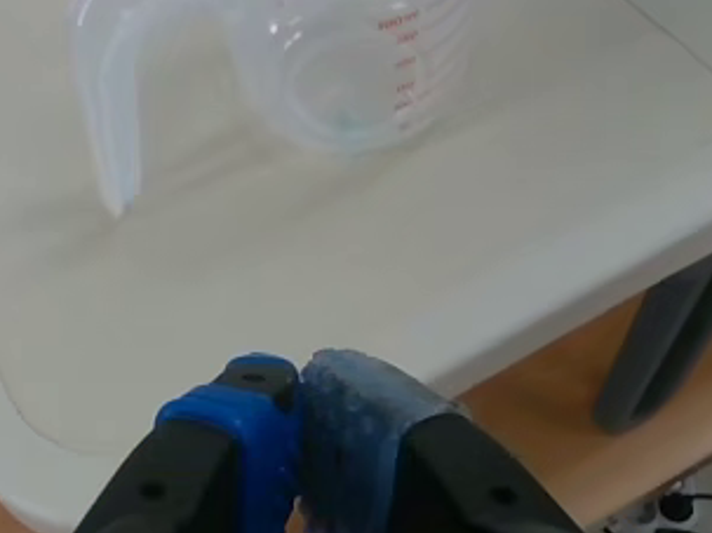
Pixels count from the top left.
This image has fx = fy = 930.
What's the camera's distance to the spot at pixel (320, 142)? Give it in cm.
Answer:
31.6 cm
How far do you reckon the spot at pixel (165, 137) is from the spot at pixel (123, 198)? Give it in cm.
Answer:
3.4 cm
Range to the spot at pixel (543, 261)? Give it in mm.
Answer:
294 mm
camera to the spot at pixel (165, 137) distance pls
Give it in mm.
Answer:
326 mm
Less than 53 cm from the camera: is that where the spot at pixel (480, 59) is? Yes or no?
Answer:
Yes
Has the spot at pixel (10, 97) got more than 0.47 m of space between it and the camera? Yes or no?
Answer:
No
